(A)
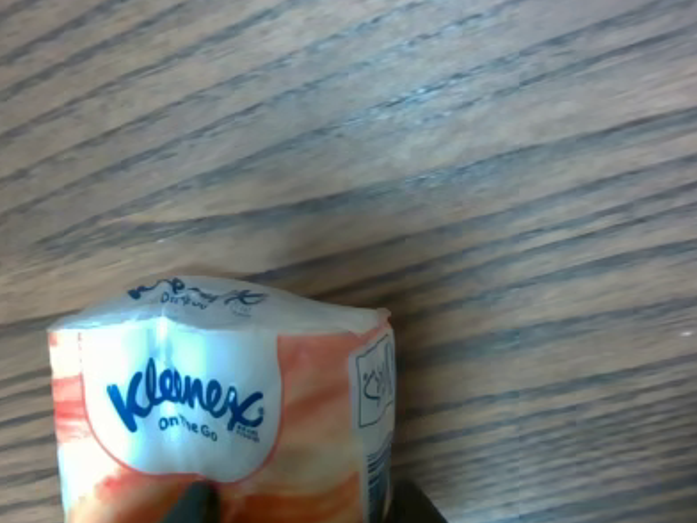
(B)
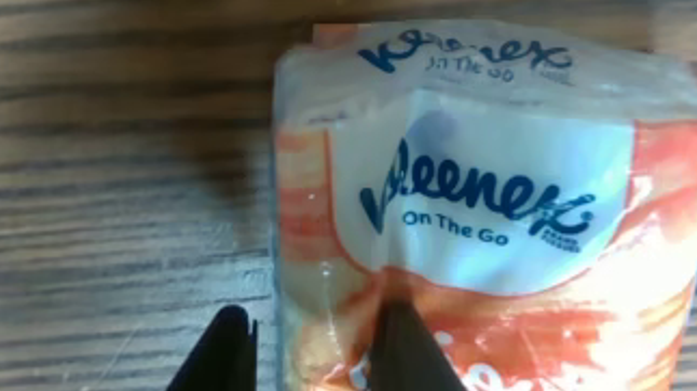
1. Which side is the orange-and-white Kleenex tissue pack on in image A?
left
